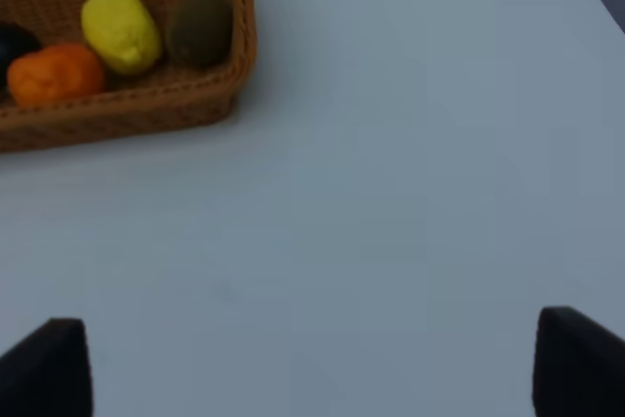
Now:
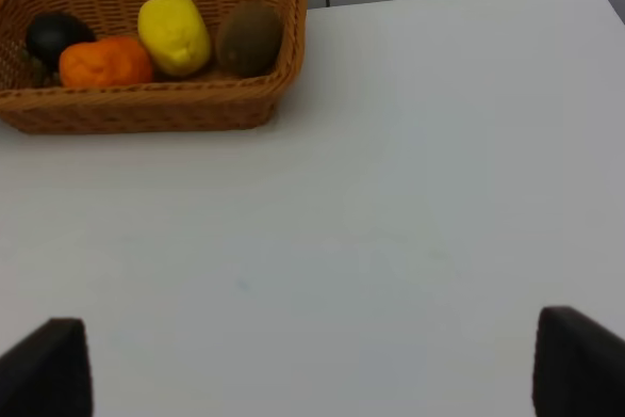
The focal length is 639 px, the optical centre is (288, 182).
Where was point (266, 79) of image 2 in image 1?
[221, 76]
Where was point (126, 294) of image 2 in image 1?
[108, 312]
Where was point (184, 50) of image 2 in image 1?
[134, 49]
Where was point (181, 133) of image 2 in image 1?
[143, 135]
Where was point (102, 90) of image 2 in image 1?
[55, 106]
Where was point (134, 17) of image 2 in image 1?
[78, 16]
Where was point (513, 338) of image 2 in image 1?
[489, 313]
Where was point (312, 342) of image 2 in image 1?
[296, 340]
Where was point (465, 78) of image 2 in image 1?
[423, 44]
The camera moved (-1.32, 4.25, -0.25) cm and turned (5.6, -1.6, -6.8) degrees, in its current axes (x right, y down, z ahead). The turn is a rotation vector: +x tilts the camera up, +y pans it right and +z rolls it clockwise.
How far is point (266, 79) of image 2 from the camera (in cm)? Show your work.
In image 1: (221, 76)
Lens distortion: small
Without the rotation = (221, 76) rotated by (-5.6, 1.6, 6.8) degrees = (249, 133)
Disparity in y = 133 − 79 = 54 px
Pixels from centre = 133 − 182 = -49 px
Depth = (focal length × move down − pixels from centre × move ahead) / disparity = (639 × 4.25 − (-49) × (-0.25)) / 54 = (2715.75 − 12.25) / 54 = 2703.5 / 54 = 50.1 cm
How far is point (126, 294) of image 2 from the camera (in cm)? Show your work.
In image 1: (108, 312)
Lens distortion: small
Without the rotation = (108, 312) rotated by (-5.6, 1.6, 6.8) degrees = (105, 355)
Disparity in y = 355 − 294 = 61 px
Pixels from centre = 355 − 182 = 173 px
Depth = (focal length × move down − pixels from centre × move ahead) / disparity = (639 × 4.25 − 173 × (-0.25)) / 61 = (2715.75 − (-43.25)) / 61 = 2759 / 61 = 45.2 cm
